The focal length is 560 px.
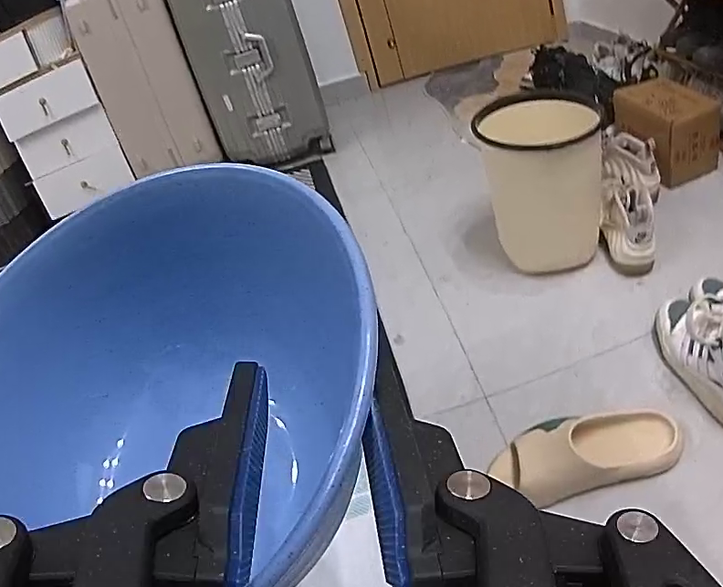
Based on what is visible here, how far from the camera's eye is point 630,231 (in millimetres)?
1060

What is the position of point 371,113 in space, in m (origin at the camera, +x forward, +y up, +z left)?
(2.144, 0.712, -0.045)

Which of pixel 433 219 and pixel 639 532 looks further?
pixel 433 219

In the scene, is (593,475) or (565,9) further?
(565,9)

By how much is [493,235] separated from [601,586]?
1304mm

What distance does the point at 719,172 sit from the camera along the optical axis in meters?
1.273

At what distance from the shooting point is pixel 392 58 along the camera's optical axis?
2.335 m

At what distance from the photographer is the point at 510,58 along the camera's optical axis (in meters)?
2.308

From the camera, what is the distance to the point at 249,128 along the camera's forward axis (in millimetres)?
1825

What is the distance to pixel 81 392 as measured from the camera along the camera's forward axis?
0.214 m

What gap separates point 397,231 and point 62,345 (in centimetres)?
126.7

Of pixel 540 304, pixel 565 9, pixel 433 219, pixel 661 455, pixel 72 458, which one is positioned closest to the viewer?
pixel 72 458

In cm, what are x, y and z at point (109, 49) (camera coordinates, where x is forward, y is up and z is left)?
(156.6, 79.1, 81.9)

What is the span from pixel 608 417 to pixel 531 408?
0.497 feet

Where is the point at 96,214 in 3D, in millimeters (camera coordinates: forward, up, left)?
(214, 32, 111)

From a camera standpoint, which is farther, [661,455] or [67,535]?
[661,455]

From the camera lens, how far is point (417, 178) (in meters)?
1.645

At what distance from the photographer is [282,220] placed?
0.616ft

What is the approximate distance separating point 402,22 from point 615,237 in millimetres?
1594

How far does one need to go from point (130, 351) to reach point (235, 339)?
51mm

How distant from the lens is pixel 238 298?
21.1 cm

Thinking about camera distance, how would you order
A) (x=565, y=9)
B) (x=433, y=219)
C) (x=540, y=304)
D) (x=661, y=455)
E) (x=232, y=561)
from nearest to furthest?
(x=232, y=561) < (x=661, y=455) < (x=540, y=304) < (x=433, y=219) < (x=565, y=9)

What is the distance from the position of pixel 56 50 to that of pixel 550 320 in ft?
5.700
